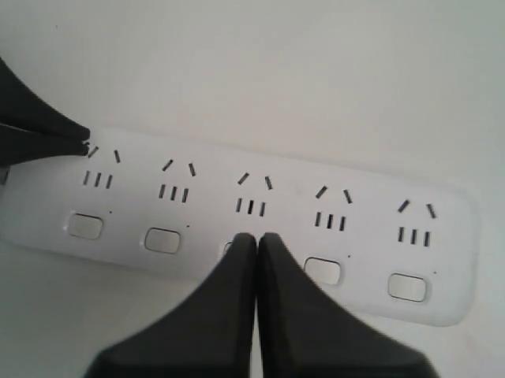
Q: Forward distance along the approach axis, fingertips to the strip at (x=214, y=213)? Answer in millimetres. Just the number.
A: 89
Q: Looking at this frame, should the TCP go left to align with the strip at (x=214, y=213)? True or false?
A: true
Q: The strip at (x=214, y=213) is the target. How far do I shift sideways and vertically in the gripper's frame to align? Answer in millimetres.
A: left by 21; down by 21
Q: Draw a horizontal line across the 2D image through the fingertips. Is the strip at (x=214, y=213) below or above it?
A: above
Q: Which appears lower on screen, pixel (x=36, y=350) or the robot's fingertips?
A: pixel (x=36, y=350)
